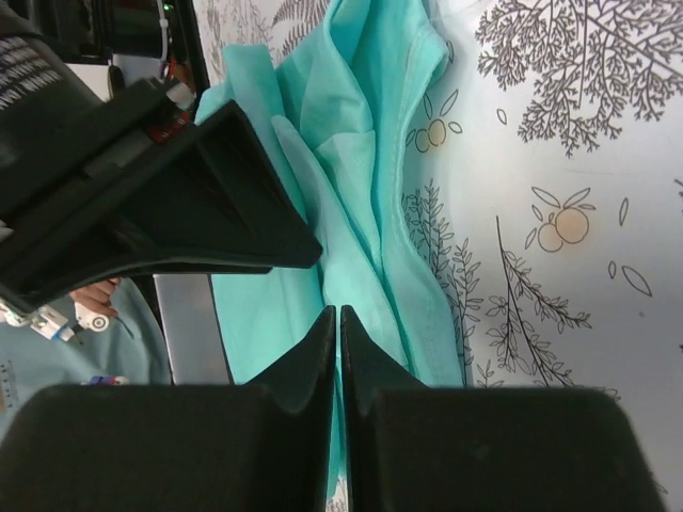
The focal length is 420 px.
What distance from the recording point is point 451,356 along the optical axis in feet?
0.530

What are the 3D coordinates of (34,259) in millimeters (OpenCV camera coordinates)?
(-86, 0, 117)

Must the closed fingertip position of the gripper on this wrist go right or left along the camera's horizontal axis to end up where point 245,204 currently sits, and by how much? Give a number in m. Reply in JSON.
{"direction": "left", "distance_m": 0.039}

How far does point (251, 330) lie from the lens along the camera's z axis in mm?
274

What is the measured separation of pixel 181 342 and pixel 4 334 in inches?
20.78

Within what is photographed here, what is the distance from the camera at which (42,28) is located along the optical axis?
343mm

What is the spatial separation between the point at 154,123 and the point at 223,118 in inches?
1.05

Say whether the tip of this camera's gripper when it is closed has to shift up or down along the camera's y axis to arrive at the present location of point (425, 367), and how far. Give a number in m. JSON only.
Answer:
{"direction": "down", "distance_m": 0.024}

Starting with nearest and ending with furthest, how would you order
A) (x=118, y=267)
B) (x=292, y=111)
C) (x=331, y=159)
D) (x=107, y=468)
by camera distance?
(x=107, y=468), (x=118, y=267), (x=331, y=159), (x=292, y=111)

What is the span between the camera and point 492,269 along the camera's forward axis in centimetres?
14.4

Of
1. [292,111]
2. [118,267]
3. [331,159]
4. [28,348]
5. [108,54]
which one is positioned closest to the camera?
[118,267]

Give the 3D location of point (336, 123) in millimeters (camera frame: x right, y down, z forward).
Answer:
(-2, -59, 180)

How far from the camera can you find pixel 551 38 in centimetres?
11.6

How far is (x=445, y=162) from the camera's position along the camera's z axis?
0.155 meters

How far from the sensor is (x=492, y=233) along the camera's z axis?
0.142 meters

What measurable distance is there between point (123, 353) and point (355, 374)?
1.075 meters

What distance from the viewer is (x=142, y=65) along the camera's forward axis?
24.72 inches

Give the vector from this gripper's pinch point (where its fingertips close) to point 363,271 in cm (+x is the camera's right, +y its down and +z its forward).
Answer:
(1.1, -1.4, 4.1)

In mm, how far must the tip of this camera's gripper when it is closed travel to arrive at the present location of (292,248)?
52

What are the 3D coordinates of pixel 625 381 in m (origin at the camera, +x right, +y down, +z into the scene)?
(0.077, 0.033, 0.113)

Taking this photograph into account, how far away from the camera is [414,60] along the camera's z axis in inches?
5.24

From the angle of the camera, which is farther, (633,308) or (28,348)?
(28,348)

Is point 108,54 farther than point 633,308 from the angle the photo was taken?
Yes

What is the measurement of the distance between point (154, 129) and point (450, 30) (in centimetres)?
11.4

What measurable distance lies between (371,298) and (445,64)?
0.321 feet

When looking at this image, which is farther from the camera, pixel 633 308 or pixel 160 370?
pixel 160 370

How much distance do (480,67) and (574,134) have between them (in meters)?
0.040
